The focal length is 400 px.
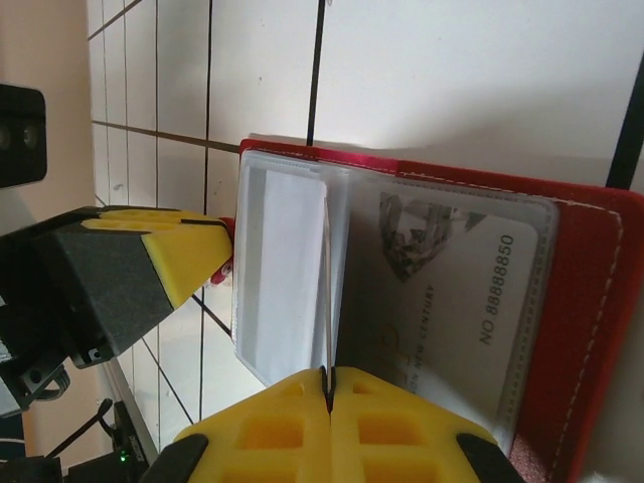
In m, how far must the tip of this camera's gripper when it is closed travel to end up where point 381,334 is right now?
0.031

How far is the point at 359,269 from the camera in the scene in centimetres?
12.5

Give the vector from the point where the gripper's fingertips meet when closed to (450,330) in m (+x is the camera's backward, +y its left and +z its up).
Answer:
(-0.007, -0.030, 0.013)

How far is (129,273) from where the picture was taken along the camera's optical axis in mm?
167

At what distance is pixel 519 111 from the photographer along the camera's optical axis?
87 millimetres

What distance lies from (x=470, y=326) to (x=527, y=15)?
0.070 m

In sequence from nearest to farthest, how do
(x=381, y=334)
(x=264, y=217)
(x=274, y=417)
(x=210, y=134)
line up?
(x=274, y=417) → (x=381, y=334) → (x=264, y=217) → (x=210, y=134)

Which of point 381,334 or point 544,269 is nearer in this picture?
point 544,269

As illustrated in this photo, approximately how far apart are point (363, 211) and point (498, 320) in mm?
50

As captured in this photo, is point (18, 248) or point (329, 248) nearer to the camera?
point (329, 248)

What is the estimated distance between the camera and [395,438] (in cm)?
7.1

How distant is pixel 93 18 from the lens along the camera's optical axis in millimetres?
464

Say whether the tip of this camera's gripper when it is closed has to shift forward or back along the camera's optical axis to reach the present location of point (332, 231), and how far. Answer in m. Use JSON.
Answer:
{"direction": "forward", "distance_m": 0.033}

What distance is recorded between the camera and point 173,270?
0.170 metres

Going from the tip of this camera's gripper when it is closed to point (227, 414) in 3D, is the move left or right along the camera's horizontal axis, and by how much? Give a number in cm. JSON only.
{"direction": "left", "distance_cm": 1.9}

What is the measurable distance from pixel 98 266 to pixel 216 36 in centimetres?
13.0

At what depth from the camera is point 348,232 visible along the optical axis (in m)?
0.127

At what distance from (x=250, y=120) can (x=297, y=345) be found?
10.5 cm

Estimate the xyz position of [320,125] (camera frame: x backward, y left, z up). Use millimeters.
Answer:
(-143, 0, 43)

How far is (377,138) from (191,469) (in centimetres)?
9.9

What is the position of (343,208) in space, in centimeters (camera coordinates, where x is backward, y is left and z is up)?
(-12.4, -0.7, 1.1)

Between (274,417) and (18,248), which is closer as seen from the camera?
(274,417)

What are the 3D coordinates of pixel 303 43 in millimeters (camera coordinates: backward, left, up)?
(-147, 7, 75)

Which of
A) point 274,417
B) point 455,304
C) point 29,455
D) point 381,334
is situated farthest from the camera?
point 29,455

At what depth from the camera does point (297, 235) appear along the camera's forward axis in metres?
0.140

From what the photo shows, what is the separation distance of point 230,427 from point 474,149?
0.265 ft

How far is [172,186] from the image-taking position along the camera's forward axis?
0.922 ft
